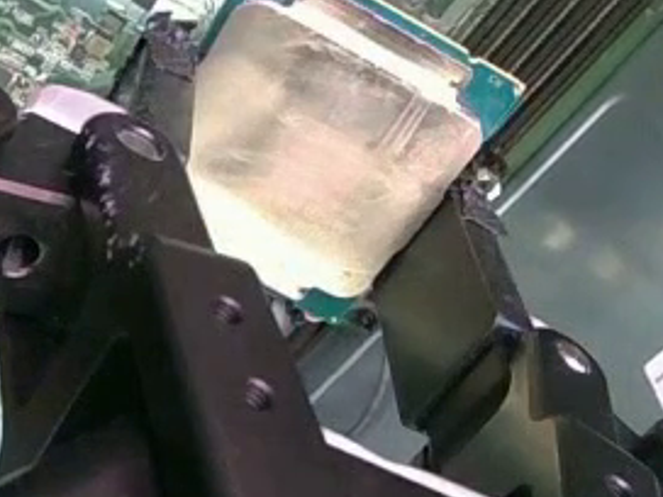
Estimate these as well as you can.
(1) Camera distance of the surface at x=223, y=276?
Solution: 9.0 centimetres
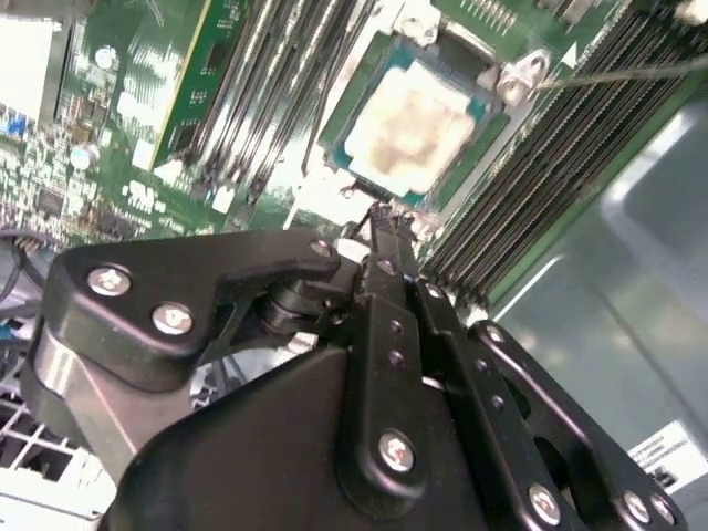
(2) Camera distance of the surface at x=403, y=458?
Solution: 6.2 centimetres
